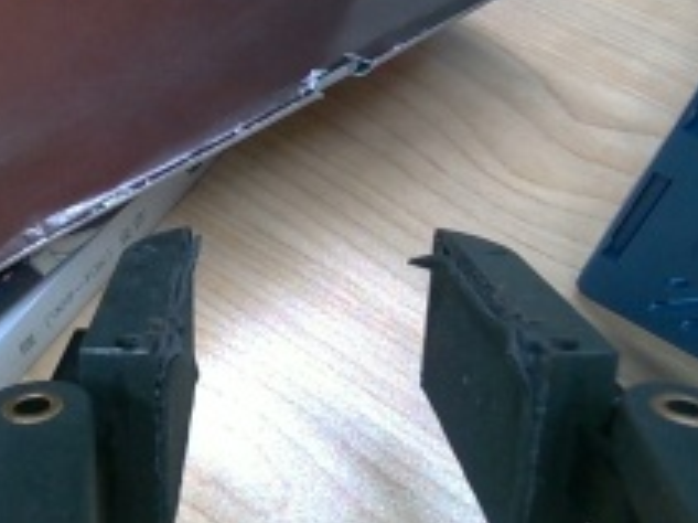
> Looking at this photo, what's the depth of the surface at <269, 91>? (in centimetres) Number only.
13.7
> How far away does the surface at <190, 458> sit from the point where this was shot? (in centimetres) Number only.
13.7
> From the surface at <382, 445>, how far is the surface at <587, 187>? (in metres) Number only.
0.080
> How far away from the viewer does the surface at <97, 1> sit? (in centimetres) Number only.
15.1
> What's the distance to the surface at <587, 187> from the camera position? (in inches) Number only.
7.0
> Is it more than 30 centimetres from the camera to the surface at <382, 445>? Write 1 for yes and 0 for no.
0
